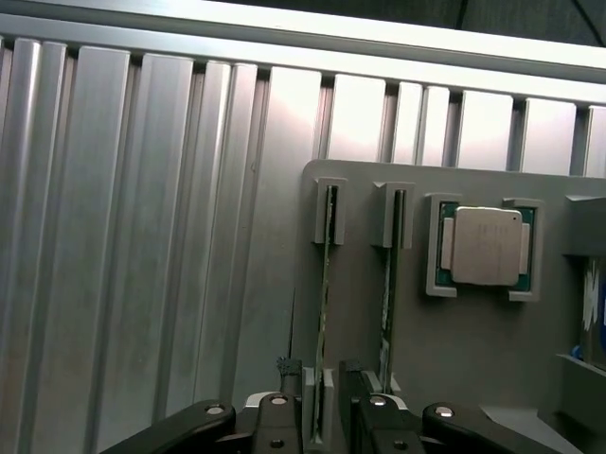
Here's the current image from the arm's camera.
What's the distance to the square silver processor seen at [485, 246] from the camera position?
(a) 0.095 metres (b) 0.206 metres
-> b
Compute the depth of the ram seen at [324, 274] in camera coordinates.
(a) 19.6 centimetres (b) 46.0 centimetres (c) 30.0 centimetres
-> a
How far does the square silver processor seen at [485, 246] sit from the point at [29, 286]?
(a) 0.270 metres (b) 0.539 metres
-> a
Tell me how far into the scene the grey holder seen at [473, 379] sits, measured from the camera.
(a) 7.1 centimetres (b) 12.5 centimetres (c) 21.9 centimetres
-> c
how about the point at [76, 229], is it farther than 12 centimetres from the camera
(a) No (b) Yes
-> b
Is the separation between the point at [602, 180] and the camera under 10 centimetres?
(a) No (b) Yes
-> a
